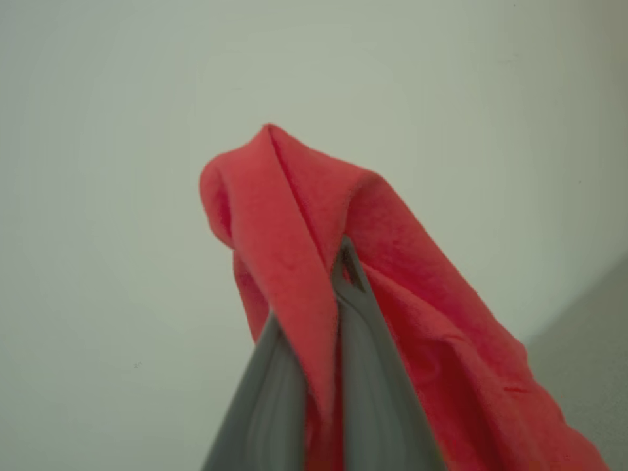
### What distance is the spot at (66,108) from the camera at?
About 31.5 cm from the camera.

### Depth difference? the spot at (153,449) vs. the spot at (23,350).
Around 6.5 cm deeper.

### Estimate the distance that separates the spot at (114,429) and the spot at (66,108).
approx 33.3 cm

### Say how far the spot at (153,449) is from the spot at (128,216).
Best guess: 25.6 cm.

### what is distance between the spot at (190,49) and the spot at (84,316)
They're about 30.3 cm apart.

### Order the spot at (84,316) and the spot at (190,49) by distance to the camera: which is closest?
Closer: the spot at (84,316)

